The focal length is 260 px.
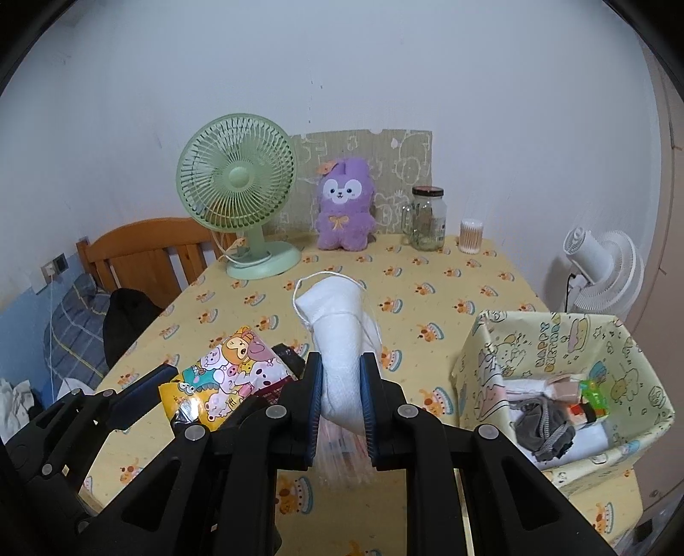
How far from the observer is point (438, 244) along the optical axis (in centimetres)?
56.1

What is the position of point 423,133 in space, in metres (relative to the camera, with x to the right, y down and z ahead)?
(0.203, -0.392, 0.533)

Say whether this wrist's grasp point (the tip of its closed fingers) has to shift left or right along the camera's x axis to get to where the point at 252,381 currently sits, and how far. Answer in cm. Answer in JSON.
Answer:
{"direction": "left", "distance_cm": 4.4}

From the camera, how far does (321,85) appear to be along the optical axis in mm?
493

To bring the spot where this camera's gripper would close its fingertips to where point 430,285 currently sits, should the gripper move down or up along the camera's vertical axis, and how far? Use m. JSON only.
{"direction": "up", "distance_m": 0.053}

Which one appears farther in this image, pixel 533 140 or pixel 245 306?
pixel 533 140

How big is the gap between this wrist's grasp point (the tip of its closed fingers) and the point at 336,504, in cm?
13.6

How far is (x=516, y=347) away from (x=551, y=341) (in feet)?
0.140

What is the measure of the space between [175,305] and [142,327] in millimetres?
415

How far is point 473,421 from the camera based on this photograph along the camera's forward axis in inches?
6.39

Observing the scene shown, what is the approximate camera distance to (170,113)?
20.83 inches

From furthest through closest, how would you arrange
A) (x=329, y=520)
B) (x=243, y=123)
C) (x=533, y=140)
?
1. (x=533, y=140)
2. (x=243, y=123)
3. (x=329, y=520)

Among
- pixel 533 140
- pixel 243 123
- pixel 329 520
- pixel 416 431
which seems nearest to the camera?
pixel 416 431

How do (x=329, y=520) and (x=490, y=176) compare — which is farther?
(x=490, y=176)

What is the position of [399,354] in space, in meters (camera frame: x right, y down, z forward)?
(0.072, 0.072, 0.308)

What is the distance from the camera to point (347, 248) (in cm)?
59.3

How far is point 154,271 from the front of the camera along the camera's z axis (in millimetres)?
801

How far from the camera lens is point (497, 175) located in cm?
55.1

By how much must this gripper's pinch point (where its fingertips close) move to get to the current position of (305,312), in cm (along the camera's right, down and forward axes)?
(-2.0, -2.7, 1.2)

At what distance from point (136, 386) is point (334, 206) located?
0.529 meters

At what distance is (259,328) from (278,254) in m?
0.232

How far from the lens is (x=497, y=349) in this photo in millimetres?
213

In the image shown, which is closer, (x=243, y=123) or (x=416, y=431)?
(x=416, y=431)

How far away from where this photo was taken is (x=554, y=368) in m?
0.205

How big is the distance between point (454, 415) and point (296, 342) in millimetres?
216

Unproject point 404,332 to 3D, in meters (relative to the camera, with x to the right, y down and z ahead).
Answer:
(0.086, 0.050, 0.343)

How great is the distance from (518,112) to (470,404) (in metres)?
0.719
